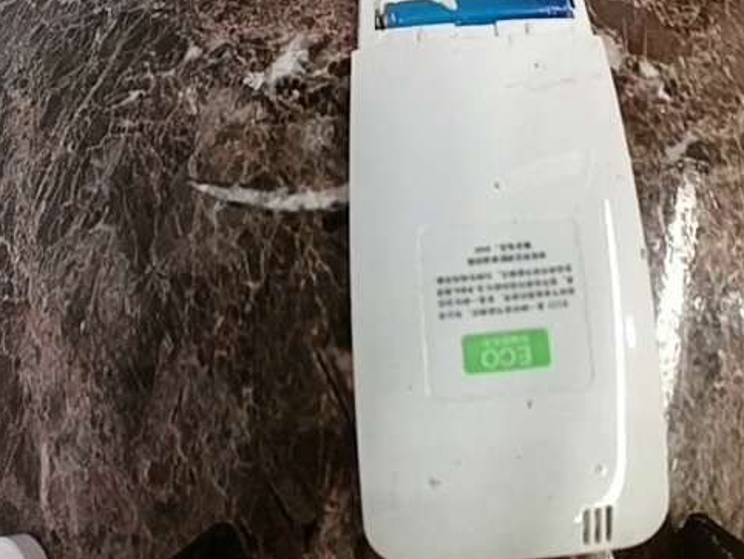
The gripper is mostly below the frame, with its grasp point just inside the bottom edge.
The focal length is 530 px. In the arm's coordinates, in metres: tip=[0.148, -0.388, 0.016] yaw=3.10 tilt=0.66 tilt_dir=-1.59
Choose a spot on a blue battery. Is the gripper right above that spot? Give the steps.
Blue battery: at (477, 10)
Spot straight below the gripper: (461, 555)
Error right in the picture ≈ 0.006 m
Error up in the picture ≈ 0.113 m
Picture right, in the arm's axes = (cos(yaw), sin(yaw)) = (cos(3.10), sin(3.10)) = (-0.999, 0.042)
Picture up, in the arm's axes = (-sin(yaw), cos(yaw)) = (-0.042, -0.999)
Move = error right · picture right + error up · picture up = 0.006 · (-0.999, 0.042) + 0.113 · (-0.042, -0.999) = (-0.011, -0.113) m
Goal = tip + move = (0.148, -0.388) + (-0.011, -0.113) = (0.137, -0.501) m
Length of the move = √((-0.011)² + (-0.113)²) = 0.114 m
Lined up (within 0.02 m)? 0.114 ≥ 0.02, so no
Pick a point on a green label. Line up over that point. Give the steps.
Green label: at (517, 349)
Spot straight below the gripper: (461, 555)
Error right in the picture ≈ 0.010 m
Error up in the picture ≈ 0.038 m
Picture right, in the arm's axes = (cos(yaw), sin(yaw)) = (cos(3.10), sin(3.10)) = (-0.999, 0.042)
Picture up, in the arm's axes = (-sin(yaw), cos(yaw)) = (-0.042, -0.999)
Move = error right · picture right + error up · picture up = 0.010 · (-0.999, 0.042) + 0.038 · (-0.042, -0.999) = (-0.012, -0.038) m
Goal = tip + move = (0.148, -0.388) + (-0.012, -0.038) = (0.136, -0.426) m
Length of the move = √((-0.012)² + (-0.038)²) = 0.040 m
Lined up before the move (within 0.02 m)? 0.040 ≥ 0.02, so no
